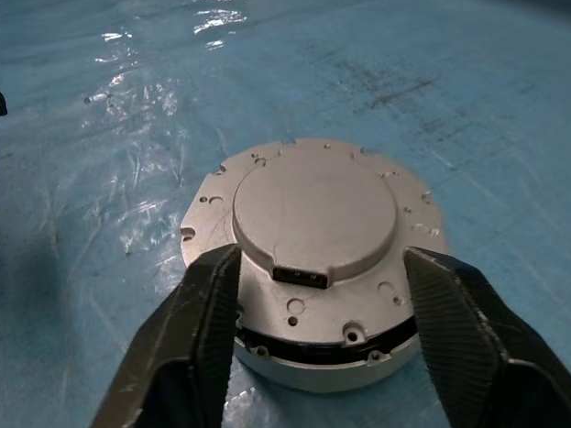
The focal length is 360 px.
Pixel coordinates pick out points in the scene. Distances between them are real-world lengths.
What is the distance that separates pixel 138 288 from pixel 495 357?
14.6 centimetres

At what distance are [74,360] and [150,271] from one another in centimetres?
4.7

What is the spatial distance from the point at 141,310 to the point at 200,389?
4.18 inches

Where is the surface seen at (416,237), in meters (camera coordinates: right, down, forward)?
(0.042, 0.008, 0.115)

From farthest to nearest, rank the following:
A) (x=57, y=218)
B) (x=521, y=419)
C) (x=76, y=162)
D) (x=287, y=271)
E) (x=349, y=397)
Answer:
(x=76, y=162)
(x=57, y=218)
(x=349, y=397)
(x=287, y=271)
(x=521, y=419)

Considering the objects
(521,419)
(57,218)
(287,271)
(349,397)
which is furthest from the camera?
(57,218)

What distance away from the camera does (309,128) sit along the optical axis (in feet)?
0.77

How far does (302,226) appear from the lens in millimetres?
110

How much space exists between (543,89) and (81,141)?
1.040 feet

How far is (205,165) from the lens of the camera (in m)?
0.22

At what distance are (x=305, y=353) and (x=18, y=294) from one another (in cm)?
15.2

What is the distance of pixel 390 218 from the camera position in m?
0.11

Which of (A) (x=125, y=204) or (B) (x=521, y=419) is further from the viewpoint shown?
(A) (x=125, y=204)

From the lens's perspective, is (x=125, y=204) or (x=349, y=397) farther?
(x=125, y=204)

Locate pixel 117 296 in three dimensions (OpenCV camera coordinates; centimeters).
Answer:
(-7.6, 3.8, 16.3)

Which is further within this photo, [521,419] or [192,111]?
[192,111]

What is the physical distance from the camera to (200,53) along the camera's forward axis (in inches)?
12.95

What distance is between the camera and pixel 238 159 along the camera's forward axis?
14.8 centimetres

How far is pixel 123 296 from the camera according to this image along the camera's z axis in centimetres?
16.3

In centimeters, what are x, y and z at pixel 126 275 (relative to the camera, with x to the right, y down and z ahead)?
(-7.5, 2.9, 17.0)

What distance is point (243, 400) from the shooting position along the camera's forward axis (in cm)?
12.9

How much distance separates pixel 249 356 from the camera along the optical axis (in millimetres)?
106

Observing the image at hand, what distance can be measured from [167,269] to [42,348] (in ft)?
0.20
